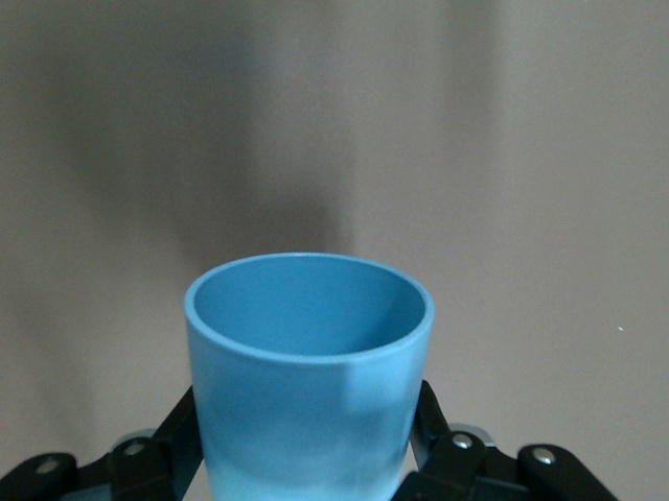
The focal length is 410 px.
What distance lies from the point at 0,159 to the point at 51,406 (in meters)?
0.132

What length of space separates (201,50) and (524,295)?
0.241m

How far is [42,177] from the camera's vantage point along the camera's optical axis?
21.0cm

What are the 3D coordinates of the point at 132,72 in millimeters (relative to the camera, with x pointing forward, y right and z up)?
(215, -110, 97)

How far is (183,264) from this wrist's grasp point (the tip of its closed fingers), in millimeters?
109

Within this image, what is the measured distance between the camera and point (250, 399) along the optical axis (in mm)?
105

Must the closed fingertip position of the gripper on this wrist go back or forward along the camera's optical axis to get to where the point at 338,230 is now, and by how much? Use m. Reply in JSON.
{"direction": "forward", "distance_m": 0.073}

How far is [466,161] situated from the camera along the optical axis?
0.246m

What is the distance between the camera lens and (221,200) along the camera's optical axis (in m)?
0.226

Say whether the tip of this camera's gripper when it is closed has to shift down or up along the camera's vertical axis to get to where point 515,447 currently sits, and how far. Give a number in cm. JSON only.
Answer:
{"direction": "down", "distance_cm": 6.7}

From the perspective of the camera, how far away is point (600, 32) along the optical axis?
0.253 m

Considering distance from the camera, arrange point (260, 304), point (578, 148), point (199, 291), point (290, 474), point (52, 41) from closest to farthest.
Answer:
point (290, 474)
point (199, 291)
point (260, 304)
point (52, 41)
point (578, 148)

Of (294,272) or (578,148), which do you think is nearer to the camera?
(294,272)

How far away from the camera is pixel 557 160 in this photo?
255mm

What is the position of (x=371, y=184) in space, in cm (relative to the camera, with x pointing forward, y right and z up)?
(23.8, 2.0, 4.0)

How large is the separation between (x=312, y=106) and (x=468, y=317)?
158 millimetres

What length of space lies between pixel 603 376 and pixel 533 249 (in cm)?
10.1

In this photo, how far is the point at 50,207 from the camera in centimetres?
21.1

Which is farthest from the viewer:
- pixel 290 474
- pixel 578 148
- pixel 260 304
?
pixel 578 148

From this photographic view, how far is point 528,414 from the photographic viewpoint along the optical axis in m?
0.261

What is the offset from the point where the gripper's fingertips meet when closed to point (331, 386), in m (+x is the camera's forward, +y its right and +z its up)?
(-0.061, 0.009, 0.026)

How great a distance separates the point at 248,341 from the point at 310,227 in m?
0.092

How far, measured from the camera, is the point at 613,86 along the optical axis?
0.845 feet

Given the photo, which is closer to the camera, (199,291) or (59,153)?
(199,291)

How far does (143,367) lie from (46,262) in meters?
0.076

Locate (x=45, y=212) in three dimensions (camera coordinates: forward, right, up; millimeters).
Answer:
(211, -153, 21)

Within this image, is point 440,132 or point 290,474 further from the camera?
point 440,132
